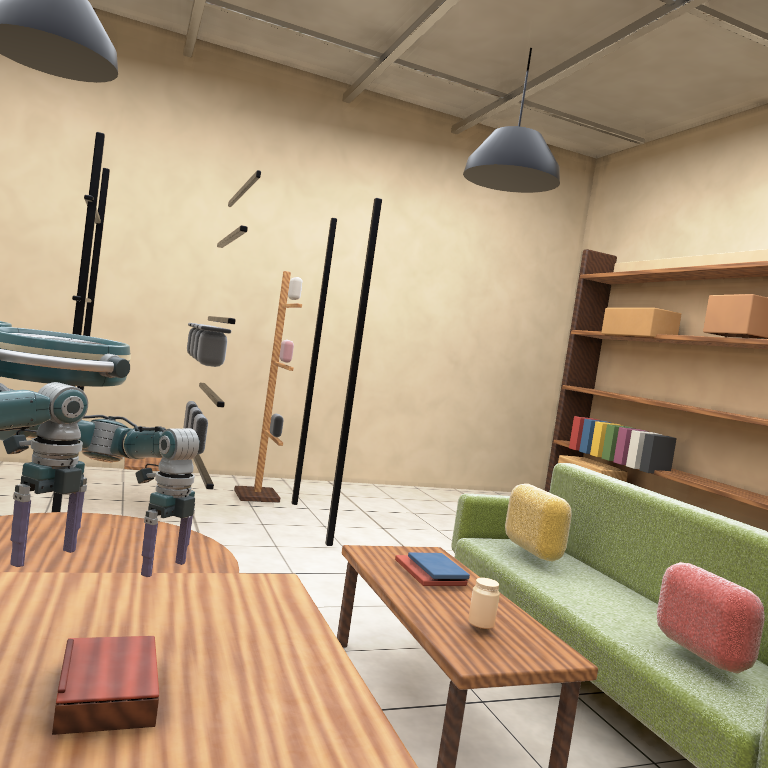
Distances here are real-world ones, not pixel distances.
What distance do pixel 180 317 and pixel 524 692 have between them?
14.895 ft

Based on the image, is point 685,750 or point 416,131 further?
point 416,131

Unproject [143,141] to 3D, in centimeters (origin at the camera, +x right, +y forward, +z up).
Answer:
(-216.1, 587.7, 217.9)

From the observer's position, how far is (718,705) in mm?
2239

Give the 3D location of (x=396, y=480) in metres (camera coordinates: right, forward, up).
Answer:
(0.136, 7.141, -1.054)

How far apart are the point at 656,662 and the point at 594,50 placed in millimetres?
4144

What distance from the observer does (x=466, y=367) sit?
7.305 m

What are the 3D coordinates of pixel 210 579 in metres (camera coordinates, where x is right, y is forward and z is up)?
(-0.476, 1.794, -0.536)

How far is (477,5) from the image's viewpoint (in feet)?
15.443

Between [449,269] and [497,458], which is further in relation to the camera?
[497,458]

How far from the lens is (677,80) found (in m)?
5.408

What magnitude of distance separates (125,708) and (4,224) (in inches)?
220.21

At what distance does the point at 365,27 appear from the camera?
5.277m

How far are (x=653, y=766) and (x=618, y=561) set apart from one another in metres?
1.065

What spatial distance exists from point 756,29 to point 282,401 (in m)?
4.850

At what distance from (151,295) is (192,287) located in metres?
0.375

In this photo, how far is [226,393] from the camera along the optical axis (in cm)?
638.0

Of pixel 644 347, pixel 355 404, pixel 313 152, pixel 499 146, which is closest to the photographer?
pixel 499 146

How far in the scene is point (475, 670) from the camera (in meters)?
2.120

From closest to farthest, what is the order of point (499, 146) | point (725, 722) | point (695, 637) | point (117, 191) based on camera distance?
1. point (725, 722)
2. point (695, 637)
3. point (499, 146)
4. point (117, 191)

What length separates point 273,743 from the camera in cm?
112.2

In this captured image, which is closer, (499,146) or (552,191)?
(499,146)

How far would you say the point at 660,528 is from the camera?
3221 millimetres
